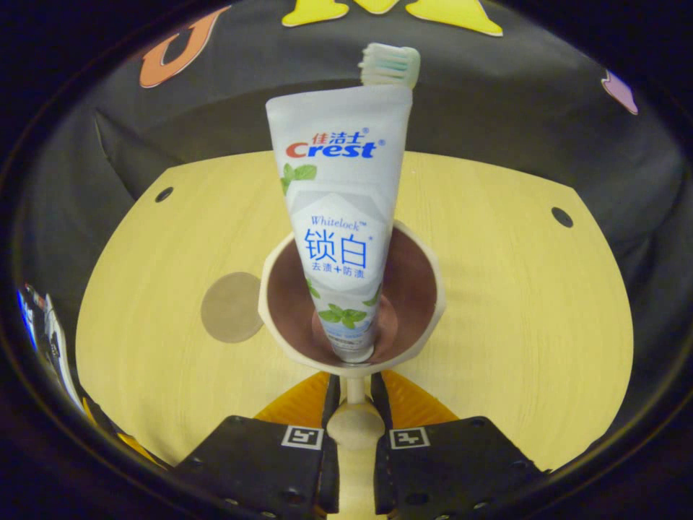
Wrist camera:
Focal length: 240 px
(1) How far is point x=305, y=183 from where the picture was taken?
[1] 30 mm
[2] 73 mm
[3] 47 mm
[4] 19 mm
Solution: 2
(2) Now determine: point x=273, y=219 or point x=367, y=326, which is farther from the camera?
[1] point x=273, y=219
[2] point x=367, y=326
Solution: 1
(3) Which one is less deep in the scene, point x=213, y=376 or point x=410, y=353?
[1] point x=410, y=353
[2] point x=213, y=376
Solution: 1
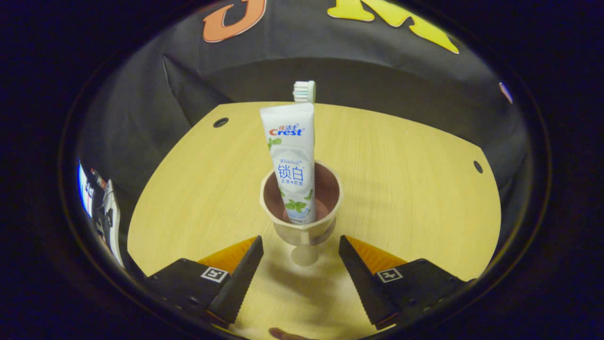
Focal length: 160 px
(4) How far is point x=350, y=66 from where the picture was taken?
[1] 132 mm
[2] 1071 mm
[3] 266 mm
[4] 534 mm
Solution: 3
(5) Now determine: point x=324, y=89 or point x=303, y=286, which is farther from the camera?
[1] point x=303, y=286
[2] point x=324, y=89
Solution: 2
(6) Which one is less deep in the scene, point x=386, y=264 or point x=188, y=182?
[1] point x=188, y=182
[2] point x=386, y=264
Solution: 2
